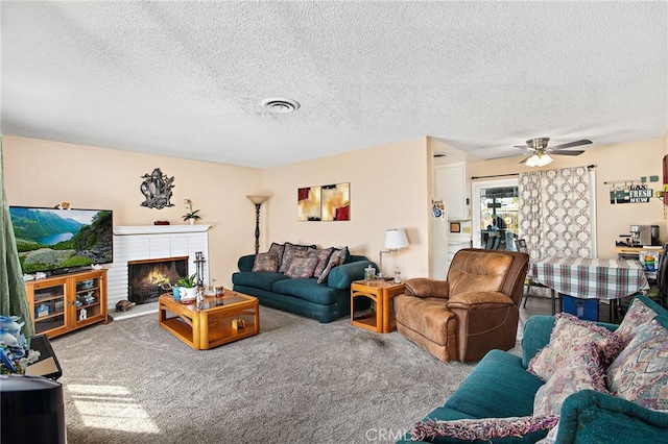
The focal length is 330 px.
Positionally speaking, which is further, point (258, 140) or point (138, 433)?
point (258, 140)

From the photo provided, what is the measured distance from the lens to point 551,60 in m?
2.17

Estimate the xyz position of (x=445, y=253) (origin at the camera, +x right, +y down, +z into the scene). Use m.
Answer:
(1.78, 0.51, 5.23)

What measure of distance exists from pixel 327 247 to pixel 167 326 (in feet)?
8.28

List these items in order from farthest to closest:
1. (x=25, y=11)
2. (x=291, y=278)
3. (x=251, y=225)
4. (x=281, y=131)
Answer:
(x=251, y=225)
(x=291, y=278)
(x=281, y=131)
(x=25, y=11)

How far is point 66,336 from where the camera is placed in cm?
360

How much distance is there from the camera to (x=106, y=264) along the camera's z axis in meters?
4.50

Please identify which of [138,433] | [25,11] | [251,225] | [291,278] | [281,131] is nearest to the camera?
[25,11]

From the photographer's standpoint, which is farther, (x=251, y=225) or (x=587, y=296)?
(x=251, y=225)

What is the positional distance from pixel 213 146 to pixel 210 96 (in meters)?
1.92

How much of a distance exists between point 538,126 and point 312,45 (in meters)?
2.95

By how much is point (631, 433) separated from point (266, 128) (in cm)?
363

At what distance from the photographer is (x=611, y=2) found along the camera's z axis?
5.22ft

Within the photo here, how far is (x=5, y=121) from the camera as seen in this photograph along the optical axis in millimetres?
3289

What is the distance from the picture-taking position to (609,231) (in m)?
4.66

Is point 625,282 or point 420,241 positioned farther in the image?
point 420,241

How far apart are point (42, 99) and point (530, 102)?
13.8 feet

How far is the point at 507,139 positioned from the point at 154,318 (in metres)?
5.12

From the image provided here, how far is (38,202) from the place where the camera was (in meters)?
4.10

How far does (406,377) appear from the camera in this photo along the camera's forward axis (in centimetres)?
256

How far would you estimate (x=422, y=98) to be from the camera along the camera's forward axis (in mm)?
2795

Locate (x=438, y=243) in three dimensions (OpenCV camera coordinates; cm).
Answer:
(165, 34, 513)

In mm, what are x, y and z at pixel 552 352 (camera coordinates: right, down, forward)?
(1075, 644, 1604)
